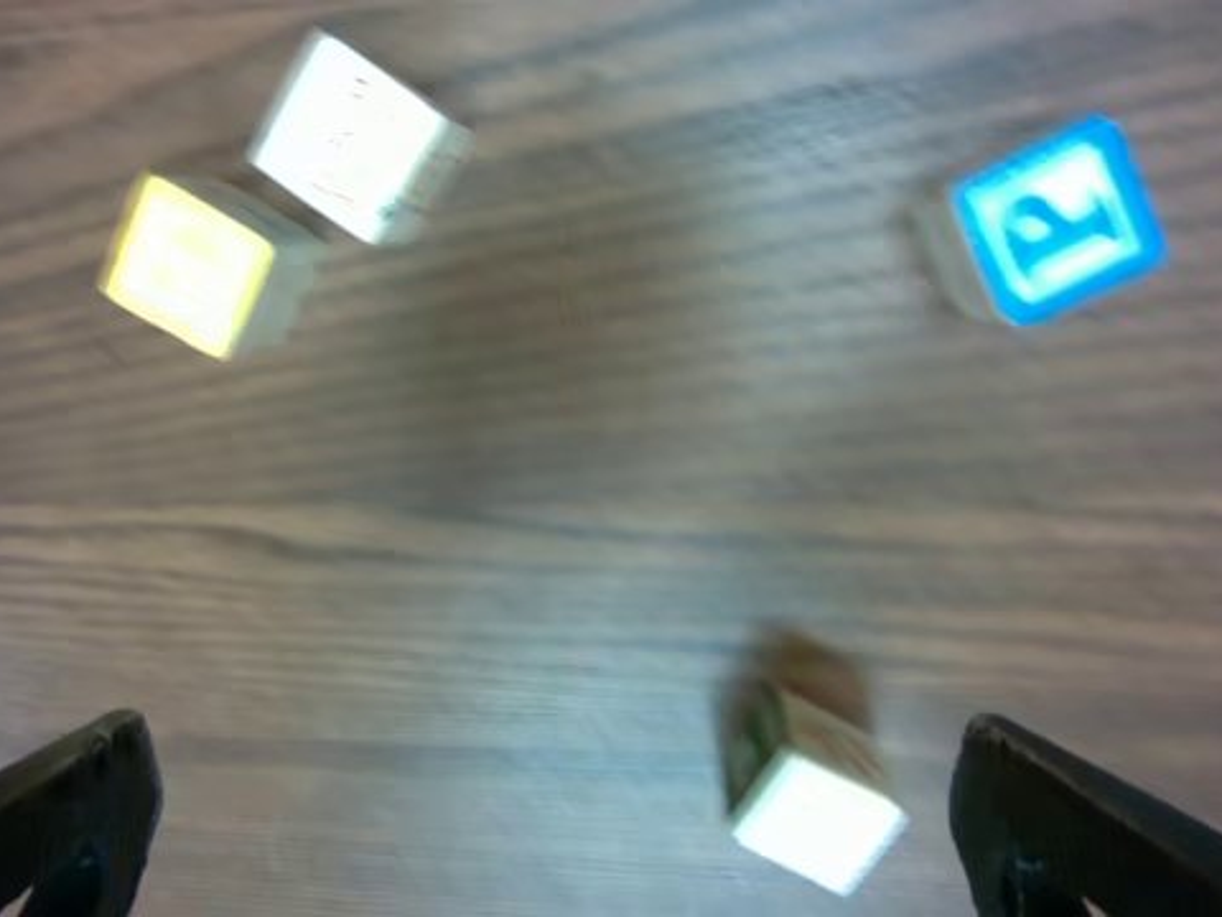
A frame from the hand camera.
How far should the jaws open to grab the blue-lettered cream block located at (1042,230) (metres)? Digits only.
0.03
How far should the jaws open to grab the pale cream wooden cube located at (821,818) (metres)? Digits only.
0.05
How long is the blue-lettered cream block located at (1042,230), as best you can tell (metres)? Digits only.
0.04
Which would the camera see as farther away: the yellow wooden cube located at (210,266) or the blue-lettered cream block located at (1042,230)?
yellow wooden cube
